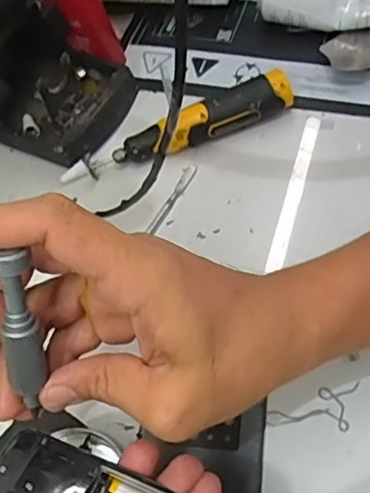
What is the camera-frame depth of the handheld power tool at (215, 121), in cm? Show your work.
Edge pixels: (115, 157), (291, 87)
Actual span across the view ≈ 14.7 cm
Span in pixels = √((291 − 115)² + (157 − 87)²) = 189 px
Focal length ≈ 580 px
Distance = focal length × actual span / span in pixels = 580 × 14.7 / 189 = 45.1 cm
